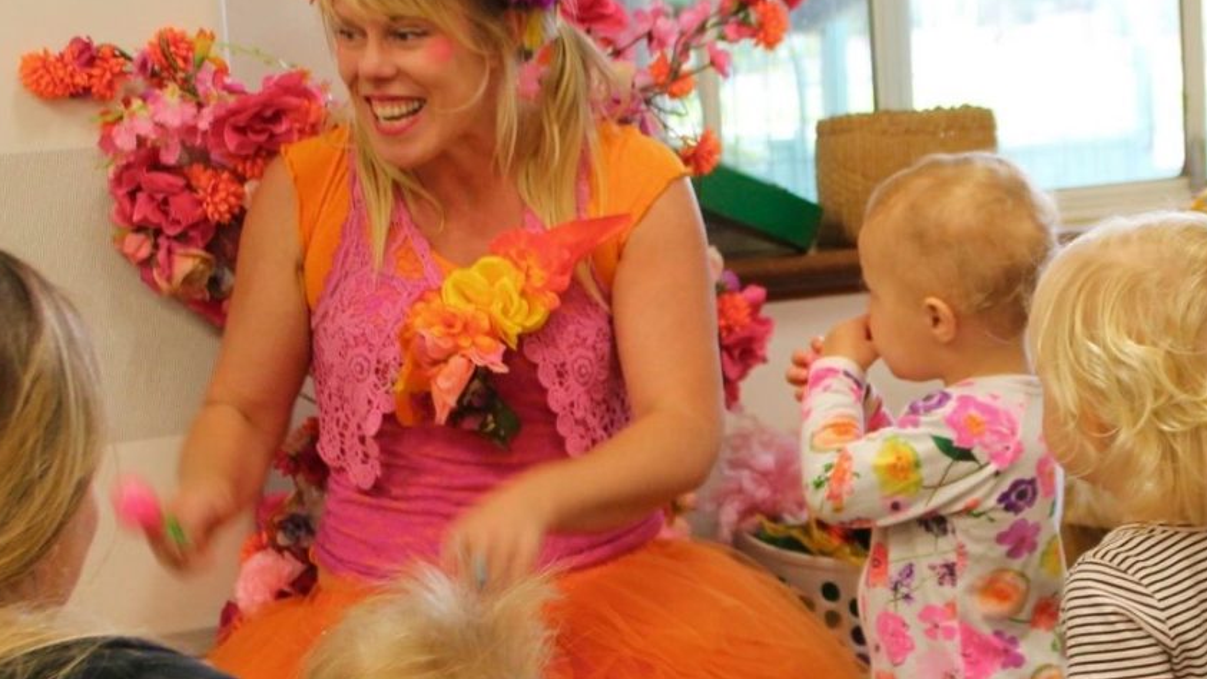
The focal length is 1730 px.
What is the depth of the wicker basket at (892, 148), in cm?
271.1
